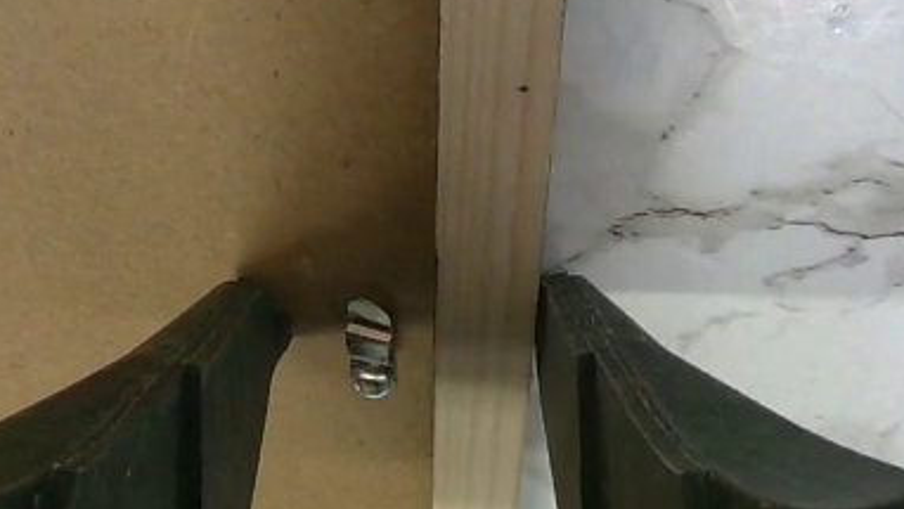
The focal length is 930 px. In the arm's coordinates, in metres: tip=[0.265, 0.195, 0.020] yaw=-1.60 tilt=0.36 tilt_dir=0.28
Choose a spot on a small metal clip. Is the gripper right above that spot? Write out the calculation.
Small metal clip: pixel (370, 325)
Spot straight below the gripper: (406, 291)
Offset right in the picture ≈ -0.007 m
Offset up in the picture ≈ -0.007 m
Picture right, in the arm's axes = (cos(yaw), sin(yaw)) = (cos(-1.60), sin(-1.60)) = (-0.029, -1.000)
Picture up, in the arm's axes = (-sin(yaw), cos(yaw)) = (1.000, -0.029)
Move = offset right * picture right + offset up * picture up = -0.007 * (-0.029, -1.000) + (-0.007) * (1.000, -0.029) = (-0.007, 0.007) m
Goal = tip + move = (0.265, 0.195) + (-0.007, 0.007) = (0.258, 0.202) m
Distance to move = sqrt((-0.007)^2 + 0.007^2) = 0.010 m
Lined up (within 0.02 m)? 0.010 < 0.02, so yes
